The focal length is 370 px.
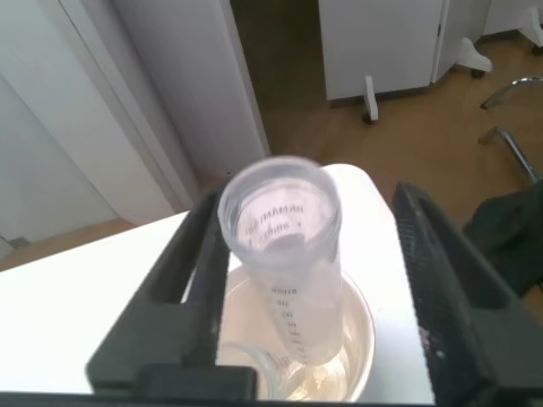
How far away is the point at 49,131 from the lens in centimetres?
105.4

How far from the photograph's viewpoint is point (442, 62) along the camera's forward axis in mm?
1335

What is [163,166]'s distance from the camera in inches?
36.69

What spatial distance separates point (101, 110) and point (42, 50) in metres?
0.145

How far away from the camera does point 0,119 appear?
39.45 inches

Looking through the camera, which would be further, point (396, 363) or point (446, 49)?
point (446, 49)

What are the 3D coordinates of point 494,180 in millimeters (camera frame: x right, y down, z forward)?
(698, -72, 1115)

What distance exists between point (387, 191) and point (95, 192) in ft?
3.194

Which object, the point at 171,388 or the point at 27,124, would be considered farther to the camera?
the point at 27,124

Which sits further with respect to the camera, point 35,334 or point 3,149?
point 3,149

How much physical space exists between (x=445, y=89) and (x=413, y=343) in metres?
1.431

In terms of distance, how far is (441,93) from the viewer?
139.5cm

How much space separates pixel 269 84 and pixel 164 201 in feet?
2.868

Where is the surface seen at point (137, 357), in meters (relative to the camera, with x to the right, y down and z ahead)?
(-0.027, 0.032, 0.075)

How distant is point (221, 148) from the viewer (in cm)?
116.5

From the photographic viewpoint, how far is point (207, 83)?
3.158ft

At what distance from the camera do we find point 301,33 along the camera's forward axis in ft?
6.141
